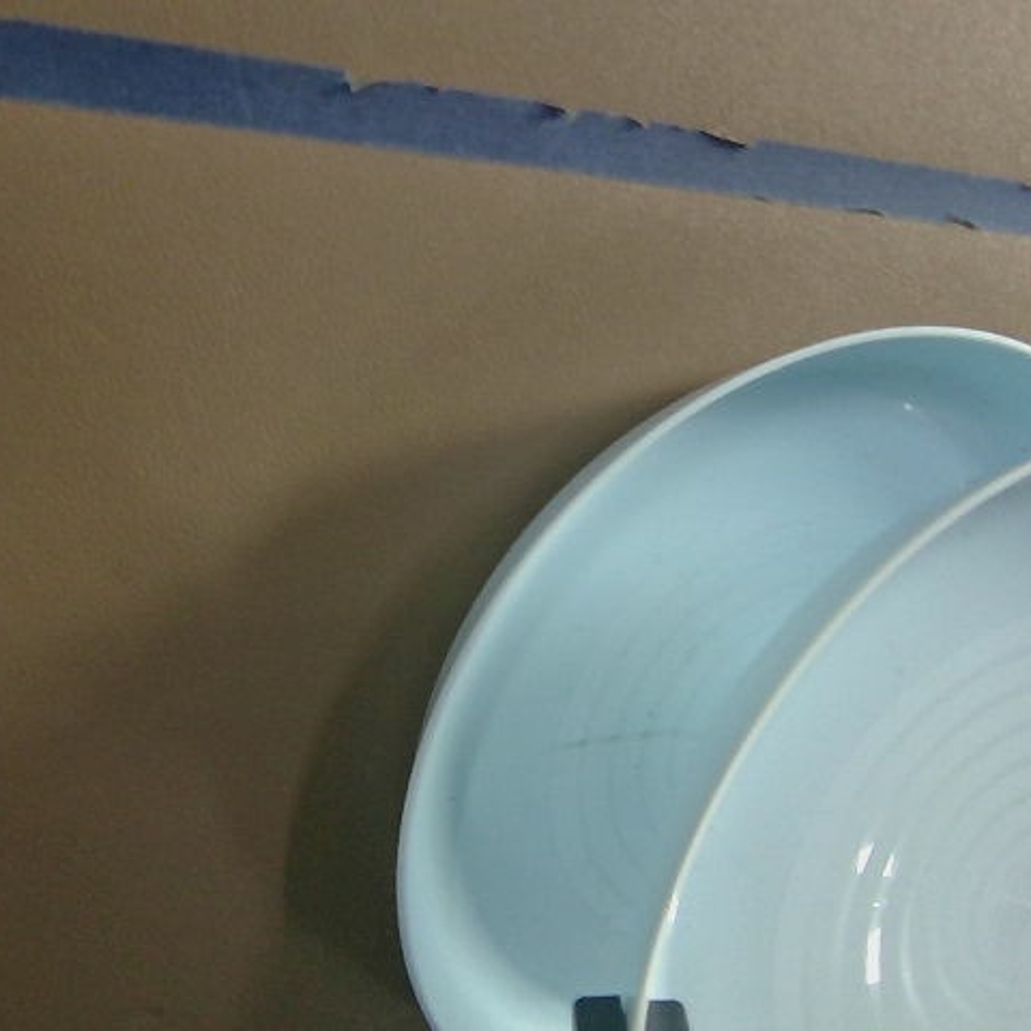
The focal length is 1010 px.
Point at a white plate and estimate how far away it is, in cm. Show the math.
Pixel: (623, 649)
Endpoints: (409, 961), (948, 332)
Size in pixels = √((948 - 409)² + (961 - 332)²) = 828 px
Real size ≈ 15.8 cm
Distance = focal length · real size / size in pixels = 1010 · 15.8 / 828 = 19.3 cm
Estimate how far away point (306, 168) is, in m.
0.148
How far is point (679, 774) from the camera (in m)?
0.208
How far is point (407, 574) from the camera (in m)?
0.175
